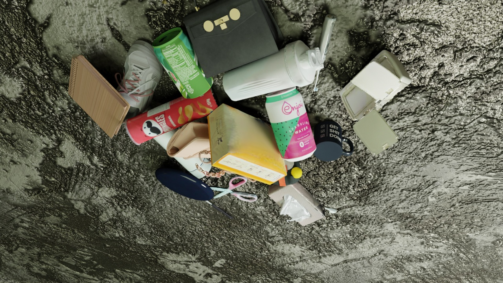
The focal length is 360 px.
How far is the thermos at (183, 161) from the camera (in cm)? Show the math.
Edge pixels: (160, 135), (204, 176)
Actual size parallel to the image plane ≈ 17.2 cm
Size in pixels = √((204 - 160)² + (176 - 135)²) = 60 px
Depth = focal length · actual size / size in pixels = 360 · 17.2 / 60 = 103.2 cm
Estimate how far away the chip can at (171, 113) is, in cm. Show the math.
Edge pixels: (127, 133), (213, 97)
Actual size parallel to the image plane ≈ 23.3 cm
Size in pixels = √((213 - 127)² + (133 - 97)²) = 93 px
Depth = focal length · actual size / size in pixels = 360 · 23.3 / 93 = 90.2 cm
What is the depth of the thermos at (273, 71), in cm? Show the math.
Edge pixels: (228, 96), (321, 54)
Actual size parallel to the image plane ≈ 22.5 cm
Size in pixels = √((321 - 228)² + (96 - 54)²) = 102 px
Depth = focal length · actual size / size in pixels = 360 · 22.5 / 102 = 79.4 cm
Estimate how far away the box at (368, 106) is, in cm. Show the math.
Edge pixels: (350, 81), (398, 141)
Actual size parallel to the image plane ≈ 15.5 cm
Size in pixels = √((398 - 350)² + (141 - 81)²) = 77 px
Depth = focal length · actual size / size in pixels = 360 · 15.5 / 77 = 72.5 cm
